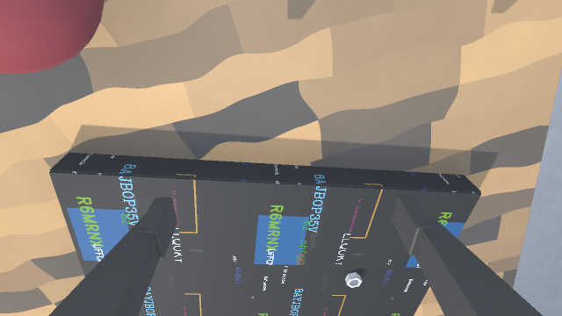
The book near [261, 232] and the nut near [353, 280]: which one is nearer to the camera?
The book

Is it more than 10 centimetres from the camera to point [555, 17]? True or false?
True

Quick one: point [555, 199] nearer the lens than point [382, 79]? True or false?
False

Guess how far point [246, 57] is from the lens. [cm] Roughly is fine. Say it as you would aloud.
Fifteen centimetres

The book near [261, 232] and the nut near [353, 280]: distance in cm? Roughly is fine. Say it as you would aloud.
Eight centimetres

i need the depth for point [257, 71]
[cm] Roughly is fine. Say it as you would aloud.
Sixteen centimetres

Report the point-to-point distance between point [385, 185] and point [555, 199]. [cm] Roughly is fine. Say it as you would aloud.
One hundred eighty-three centimetres

